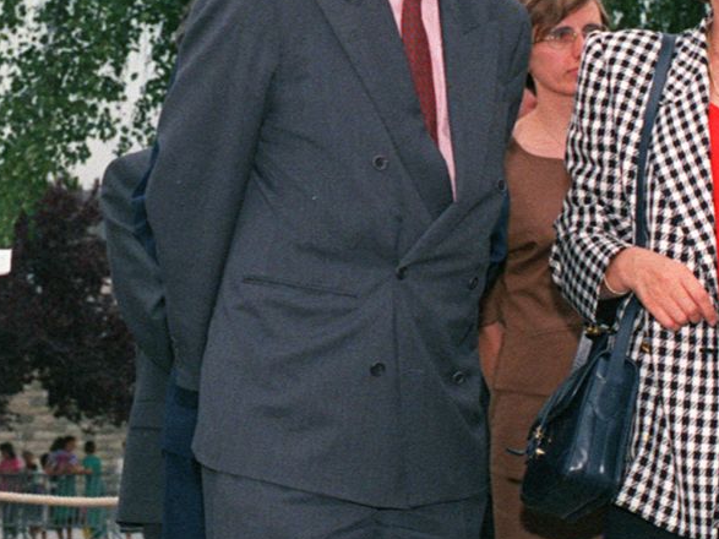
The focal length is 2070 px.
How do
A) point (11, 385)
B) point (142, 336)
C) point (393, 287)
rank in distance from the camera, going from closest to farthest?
1. point (393, 287)
2. point (142, 336)
3. point (11, 385)

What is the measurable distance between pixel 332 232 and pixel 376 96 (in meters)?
0.23

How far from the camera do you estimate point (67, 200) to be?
175 feet

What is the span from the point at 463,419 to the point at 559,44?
68.4 inches

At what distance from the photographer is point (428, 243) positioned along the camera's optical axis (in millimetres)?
3145

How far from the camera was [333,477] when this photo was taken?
3025mm

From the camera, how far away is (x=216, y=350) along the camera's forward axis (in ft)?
10.3

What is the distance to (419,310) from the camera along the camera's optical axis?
3.12 m

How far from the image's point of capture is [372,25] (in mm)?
3258

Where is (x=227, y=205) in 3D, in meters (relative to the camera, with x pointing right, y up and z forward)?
(-0.20, 0.10, 3.14)

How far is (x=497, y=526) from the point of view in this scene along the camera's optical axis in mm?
4428

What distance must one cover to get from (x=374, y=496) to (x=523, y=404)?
56.2 inches

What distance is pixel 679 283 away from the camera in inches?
128

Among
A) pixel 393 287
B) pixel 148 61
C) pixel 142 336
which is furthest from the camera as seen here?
pixel 148 61

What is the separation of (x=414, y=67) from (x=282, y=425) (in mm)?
641

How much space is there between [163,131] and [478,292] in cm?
55

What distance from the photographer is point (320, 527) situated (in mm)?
3032

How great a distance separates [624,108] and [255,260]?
749mm

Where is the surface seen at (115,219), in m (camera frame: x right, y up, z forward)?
(-0.48, 0.10, 4.03)

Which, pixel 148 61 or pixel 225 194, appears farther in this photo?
pixel 148 61

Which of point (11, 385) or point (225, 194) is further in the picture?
point (11, 385)

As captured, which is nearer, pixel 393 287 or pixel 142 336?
pixel 393 287

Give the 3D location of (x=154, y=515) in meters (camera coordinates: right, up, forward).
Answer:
(-0.44, -0.53, 4.41)
